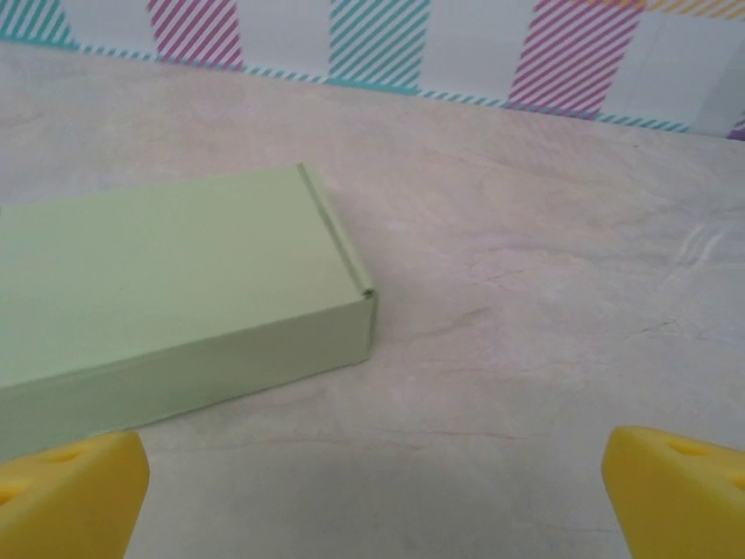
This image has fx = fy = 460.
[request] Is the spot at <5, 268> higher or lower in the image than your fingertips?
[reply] higher
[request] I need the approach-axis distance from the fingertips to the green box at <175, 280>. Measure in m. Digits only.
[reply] 0.094
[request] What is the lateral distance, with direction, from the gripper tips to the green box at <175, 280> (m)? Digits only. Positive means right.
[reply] -0.078
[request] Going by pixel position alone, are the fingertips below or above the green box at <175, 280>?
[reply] below
